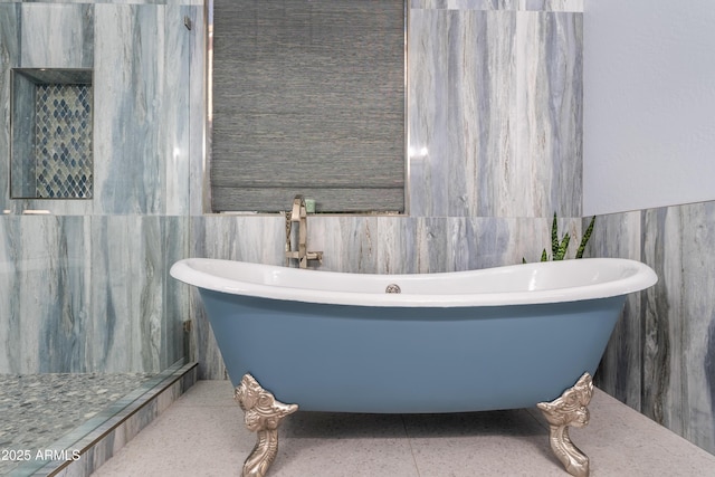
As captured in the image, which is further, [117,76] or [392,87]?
[392,87]

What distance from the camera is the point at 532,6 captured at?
1987mm

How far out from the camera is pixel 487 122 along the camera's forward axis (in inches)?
78.1

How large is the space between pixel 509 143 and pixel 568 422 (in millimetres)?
1293

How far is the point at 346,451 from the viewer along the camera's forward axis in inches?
49.3

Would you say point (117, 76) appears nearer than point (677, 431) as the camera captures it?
No

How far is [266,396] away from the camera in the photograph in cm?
113

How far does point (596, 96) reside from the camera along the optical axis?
1878mm

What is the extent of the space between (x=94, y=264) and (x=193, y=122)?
0.77 meters

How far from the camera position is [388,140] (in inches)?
78.0

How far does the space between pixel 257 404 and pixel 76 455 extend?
47 cm

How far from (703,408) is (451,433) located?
0.77m

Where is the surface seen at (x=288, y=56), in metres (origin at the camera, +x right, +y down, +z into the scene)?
(-0.33, -0.87, 1.95)

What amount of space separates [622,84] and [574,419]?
53.2 inches

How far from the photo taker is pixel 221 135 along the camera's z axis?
1941mm

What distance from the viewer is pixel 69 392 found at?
4.64 feet

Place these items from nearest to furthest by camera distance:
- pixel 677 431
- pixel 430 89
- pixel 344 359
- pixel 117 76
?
pixel 344 359
pixel 677 431
pixel 117 76
pixel 430 89

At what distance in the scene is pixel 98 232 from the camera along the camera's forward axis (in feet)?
5.23

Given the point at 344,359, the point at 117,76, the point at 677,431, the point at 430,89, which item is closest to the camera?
the point at 344,359

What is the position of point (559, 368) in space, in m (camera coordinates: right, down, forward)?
(0.57, 0.37, 1.15)

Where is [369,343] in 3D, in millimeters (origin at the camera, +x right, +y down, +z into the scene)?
(32, 283, 1101)

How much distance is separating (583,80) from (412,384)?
1727mm
